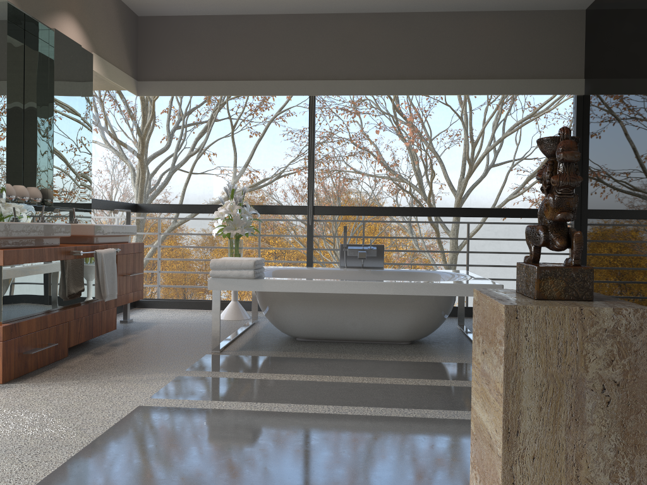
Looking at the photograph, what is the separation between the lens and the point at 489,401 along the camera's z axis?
1.22 metres

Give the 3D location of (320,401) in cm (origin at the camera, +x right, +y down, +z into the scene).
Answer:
(-1, 81, 274)

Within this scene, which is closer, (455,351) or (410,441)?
(410,441)

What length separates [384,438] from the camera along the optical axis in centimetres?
226

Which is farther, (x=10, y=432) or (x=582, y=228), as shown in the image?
(x=582, y=228)

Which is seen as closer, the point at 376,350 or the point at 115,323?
the point at 376,350

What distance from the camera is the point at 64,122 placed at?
4.32 meters

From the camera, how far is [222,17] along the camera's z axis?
5.67 m

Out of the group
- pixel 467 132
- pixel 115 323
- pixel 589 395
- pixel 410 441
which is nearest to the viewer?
pixel 589 395

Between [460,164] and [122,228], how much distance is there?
4475 millimetres

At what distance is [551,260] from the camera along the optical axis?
23.8 ft

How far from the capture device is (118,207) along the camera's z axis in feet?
17.6

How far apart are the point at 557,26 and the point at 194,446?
5.12 metres

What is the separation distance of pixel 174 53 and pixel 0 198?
2723mm

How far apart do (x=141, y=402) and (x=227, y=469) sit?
0.91 m

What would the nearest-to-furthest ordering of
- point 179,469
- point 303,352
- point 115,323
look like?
point 179,469, point 303,352, point 115,323

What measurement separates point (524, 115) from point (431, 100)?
1255mm

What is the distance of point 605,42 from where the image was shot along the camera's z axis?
4916mm

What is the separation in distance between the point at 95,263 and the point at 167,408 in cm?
158

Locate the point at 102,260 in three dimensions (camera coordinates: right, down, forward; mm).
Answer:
(-1513, 162, 3838)

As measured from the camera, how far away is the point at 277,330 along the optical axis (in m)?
4.64

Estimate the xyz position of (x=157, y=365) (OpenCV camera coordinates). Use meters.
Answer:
(-1.01, 0.78, 3.39)

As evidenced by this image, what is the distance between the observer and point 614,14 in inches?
187
